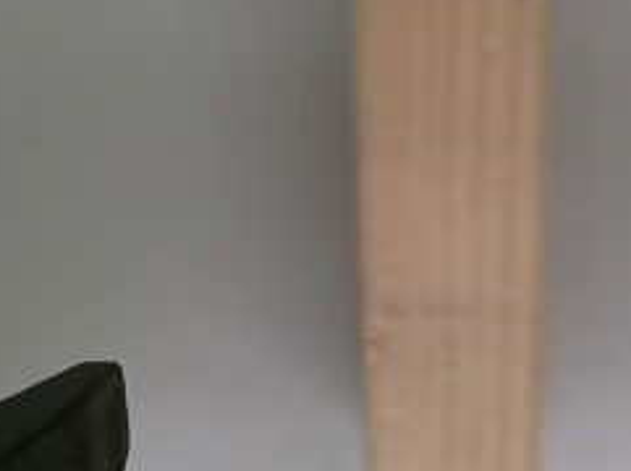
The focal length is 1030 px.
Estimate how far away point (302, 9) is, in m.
0.249
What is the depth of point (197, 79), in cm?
25.2
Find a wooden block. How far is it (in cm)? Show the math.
Location: (454, 35)
Edges: (362, 262), (540, 262)
Apparent span = 540 − 362 = 178 px
Actual span ≈ 3.5 cm
Distance from the camera = focal length × actual span ÷ apparent span = 1030 × 3.5 ÷ 178 = 20.3 cm
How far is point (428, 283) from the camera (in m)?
0.203
